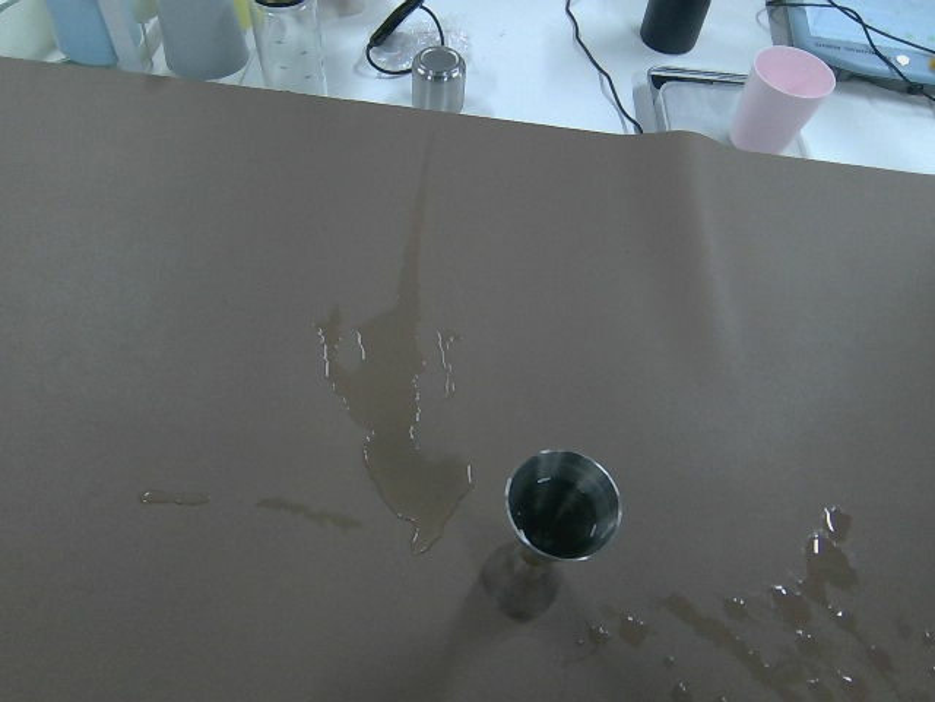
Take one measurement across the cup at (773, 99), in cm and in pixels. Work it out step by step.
Real span ≈ 6.4 cm
Edge pixels: (744, 88), (811, 115)
Span in pixels = √((811 − 744)² + (115 − 88)²) = 72 px
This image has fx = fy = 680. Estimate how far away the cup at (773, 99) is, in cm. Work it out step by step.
Distance from the camera = focal length × real span ÷ span in pixels = 680 × 6.4 ÷ 72 = 60.4 cm
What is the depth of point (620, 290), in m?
0.488
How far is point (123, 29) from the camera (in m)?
0.597
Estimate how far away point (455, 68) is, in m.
0.706
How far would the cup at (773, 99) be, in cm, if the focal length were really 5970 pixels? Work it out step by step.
Distance from the camera = focal length × real span ÷ span in pixels = 5970 × 6.4 ÷ 72 = 530.7 cm
